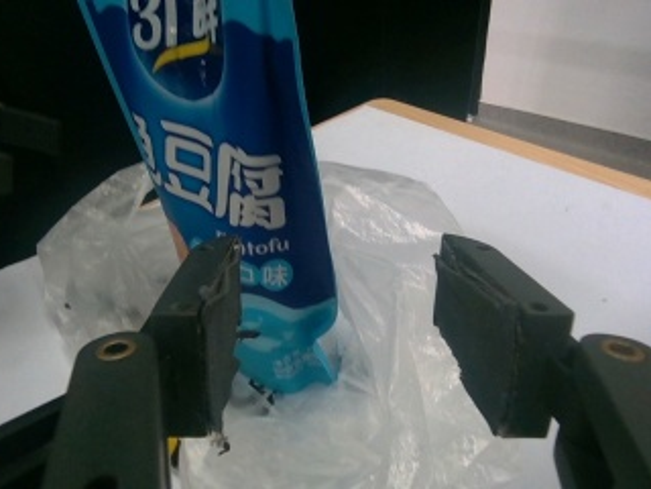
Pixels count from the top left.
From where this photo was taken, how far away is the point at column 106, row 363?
Around 2.4 inches.

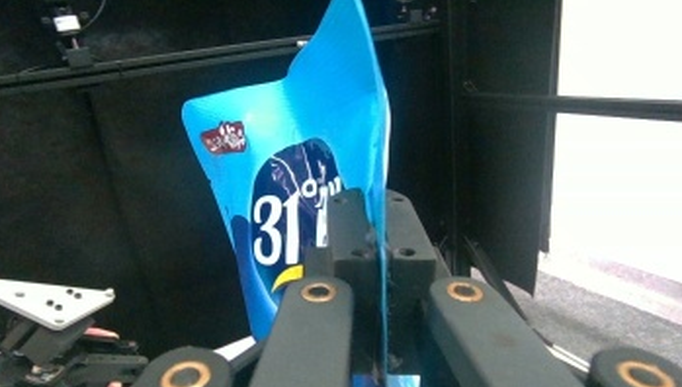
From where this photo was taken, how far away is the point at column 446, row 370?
Around 2.6 inches.

